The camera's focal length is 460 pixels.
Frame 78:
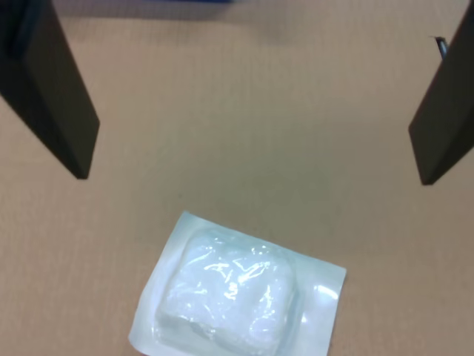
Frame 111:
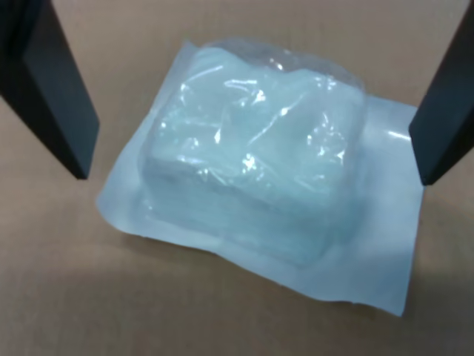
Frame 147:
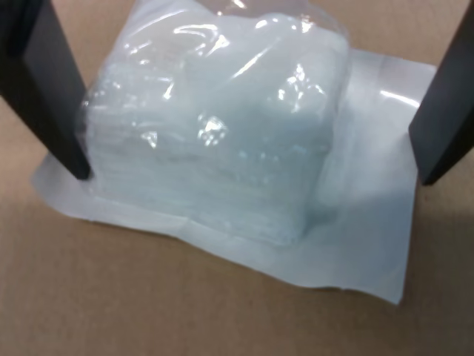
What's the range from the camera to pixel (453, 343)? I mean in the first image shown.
21.4 centimeters.
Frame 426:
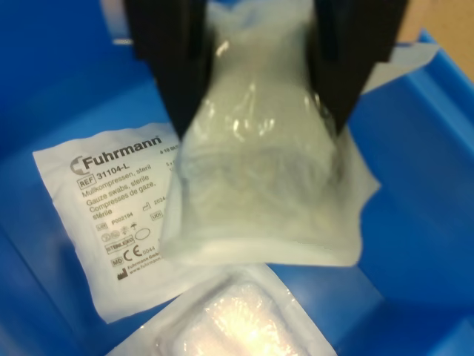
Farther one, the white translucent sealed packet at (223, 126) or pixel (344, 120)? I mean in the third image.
Pixel (344, 120).
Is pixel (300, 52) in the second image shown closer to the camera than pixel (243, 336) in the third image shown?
No.
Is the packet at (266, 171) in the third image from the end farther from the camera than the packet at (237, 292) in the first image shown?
No.
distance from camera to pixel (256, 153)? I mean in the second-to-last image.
9.4 centimeters.
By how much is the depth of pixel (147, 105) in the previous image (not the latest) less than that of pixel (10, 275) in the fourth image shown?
8.9 centimeters.
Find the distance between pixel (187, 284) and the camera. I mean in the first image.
19.0 centimeters.
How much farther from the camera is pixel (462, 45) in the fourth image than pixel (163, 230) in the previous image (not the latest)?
21.9 centimeters.
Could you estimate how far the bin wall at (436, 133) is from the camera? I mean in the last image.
14.1 centimeters.
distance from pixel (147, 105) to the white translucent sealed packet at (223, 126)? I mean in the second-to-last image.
1.6 centimeters.
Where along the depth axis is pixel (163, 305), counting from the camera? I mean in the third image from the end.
12.0 centimeters.
